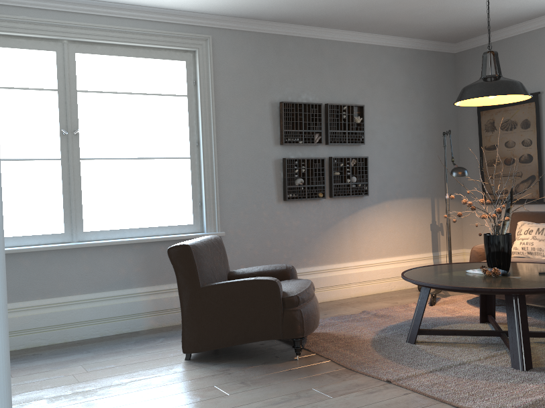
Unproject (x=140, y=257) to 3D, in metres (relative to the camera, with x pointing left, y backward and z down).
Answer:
(1.12, -5.04, 0.46)

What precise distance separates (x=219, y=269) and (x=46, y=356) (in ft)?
4.56

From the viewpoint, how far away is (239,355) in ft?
13.4

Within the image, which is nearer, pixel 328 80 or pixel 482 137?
pixel 328 80

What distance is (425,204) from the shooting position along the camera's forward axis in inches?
265

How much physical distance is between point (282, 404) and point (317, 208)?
3.06 metres

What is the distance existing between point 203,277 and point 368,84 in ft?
10.7

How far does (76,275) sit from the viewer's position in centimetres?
477

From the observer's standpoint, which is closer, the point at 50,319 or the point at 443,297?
the point at 50,319

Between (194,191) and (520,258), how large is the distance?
290 cm

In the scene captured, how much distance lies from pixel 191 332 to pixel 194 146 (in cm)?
195

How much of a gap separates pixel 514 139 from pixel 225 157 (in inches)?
123

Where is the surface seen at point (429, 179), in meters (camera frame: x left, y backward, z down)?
(-1.77, -6.77, -0.28)

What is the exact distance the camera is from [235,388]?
339 centimetres

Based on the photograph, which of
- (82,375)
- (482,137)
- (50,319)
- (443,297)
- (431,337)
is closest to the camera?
(82,375)

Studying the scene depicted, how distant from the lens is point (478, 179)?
6803 millimetres

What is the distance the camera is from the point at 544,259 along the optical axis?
515cm

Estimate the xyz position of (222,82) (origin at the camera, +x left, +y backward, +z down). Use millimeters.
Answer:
(460, -5452, -1124)

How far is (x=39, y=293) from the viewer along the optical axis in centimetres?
463

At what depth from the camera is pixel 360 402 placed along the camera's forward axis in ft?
10.2

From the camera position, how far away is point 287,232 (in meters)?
5.80

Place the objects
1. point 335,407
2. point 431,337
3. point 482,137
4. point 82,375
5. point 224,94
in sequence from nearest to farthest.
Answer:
point 335,407, point 82,375, point 431,337, point 224,94, point 482,137

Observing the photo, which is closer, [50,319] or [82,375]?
[82,375]
